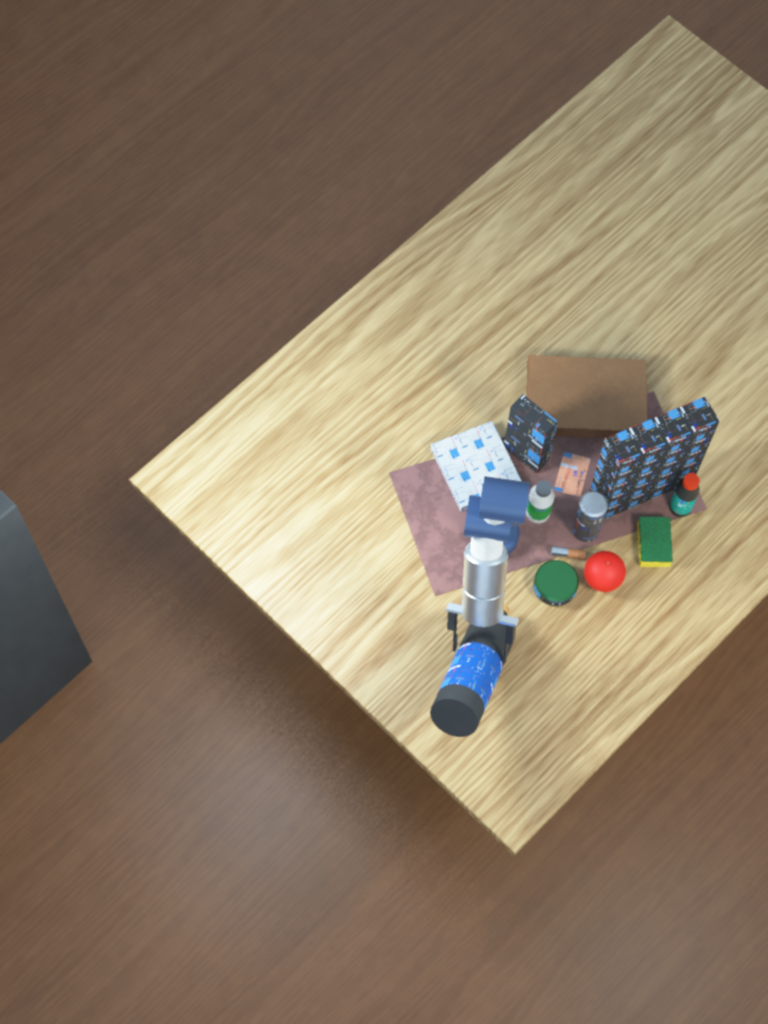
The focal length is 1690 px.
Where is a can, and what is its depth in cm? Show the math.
Position in the image: (556, 583)
Edge pixels: (533, 583), (578, 583)
Size in the image = 578 - 533 = 45 px
Real size: about 8.6 cm
Depth = focal length * real size / size in the image = 1690 * 8.6 / 45 = 323.0 cm
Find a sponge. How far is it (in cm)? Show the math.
Position in the image: (654, 541)
Edge pixels: (653, 517), (656, 566)
Size in the image = sqrt((656 - 653)^2 + (566 - 517)^2) = 49 px
Real size: about 9.8 cm
Depth = focal length * real size / size in the image = 1690 * 9.8 / 49 = 338.0 cm
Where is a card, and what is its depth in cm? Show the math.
Position in the image: (572, 474)
Edge pixels: (567, 493), (577, 455)
Size in the image = sqrt((577 - 567)^2 + (493 - 455)^2) = 39 px
Real size: about 8.2 cm
Depth = focal length * real size / size in the image = 1690 * 8.2 / 39 = 355.3 cm
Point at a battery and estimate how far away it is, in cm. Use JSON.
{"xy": [568, 553], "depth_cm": 325.8}
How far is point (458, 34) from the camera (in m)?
4.599
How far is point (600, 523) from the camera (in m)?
3.212
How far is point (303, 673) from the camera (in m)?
3.889
